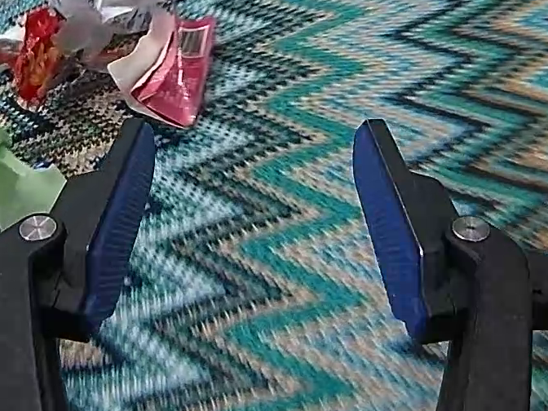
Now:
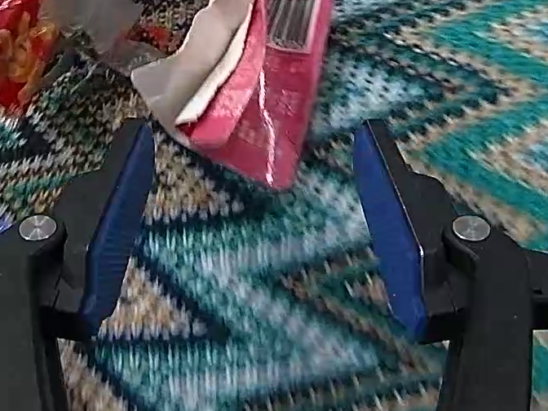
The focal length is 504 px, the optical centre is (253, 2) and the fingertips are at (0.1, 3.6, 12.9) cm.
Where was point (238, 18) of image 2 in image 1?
[163, 42]
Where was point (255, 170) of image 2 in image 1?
[173, 117]
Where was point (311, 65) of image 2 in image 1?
[203, 63]
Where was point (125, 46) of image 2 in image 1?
[102, 58]
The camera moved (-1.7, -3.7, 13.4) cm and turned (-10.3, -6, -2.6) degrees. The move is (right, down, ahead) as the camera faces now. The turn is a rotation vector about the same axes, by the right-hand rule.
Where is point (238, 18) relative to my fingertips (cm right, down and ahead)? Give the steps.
Same point in image 1: (163, 42)
Lens distortion: small
Corrected for the turn = (163, 42) rotated by (10.3, 6, 2.6) degrees = (217, -52)
Disparity in y = -52 − 18 = -70 px
Pixels from centre = -52 − 2 = -54 px
Depth = (focal length × move down − pixels from centre × move ahead) / disparity = (504 × (-3.7) − (-54) × 13.4) / (-70) = (-1864.8 − (-723.6)) / (-70) = -1141.2 / (-70) = 16.3 cm
Right of the camera = (x − centre x) × depth / focal length = (238 − 253) × 16.3 / 504 = -0.5 cm
Down from the camera = (y − centre y) × depth / focal length = (18 − 2) × 16.3 / 504 = 0.5 cm
From the fingertips = (right, down, depth) − fingertips = (-0.5, 0.5, 16.3) − (0.1, 3.6, 12.9) = (-0.6, -3.1, 3.4) cm
Between the fingers? no
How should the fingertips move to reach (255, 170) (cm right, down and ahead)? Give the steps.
Same point in image 1: (173, 117)
Lens distortion: small
Corrected for the turn = (173, 117) rotated by (10.3, 6, 2.6) degrees = (225, 21)
Disparity in y = 21 − 170 = -149 px
Pixels from centre = 21 − 2 = 19 px
Depth = (focal length × move down − pixels from centre × move ahead) / disparity = (504 × (-3.7) − 19 × 13.4) / (-149) = (-1864.8 − 254.6) / (-149) = -2119.4 / (-149) = 14.2 cm
Right of the camera ≈ 0.1 cm
Down from the camera ≈ 4.9 cm
From the fingertips = (right, down, depth) − fingertips = (0.1, 4.9, 14.2) − (0.1, 3.6, 12.9) = (0.0, 1.3, 1.3) cm
Between the fingers? maybe
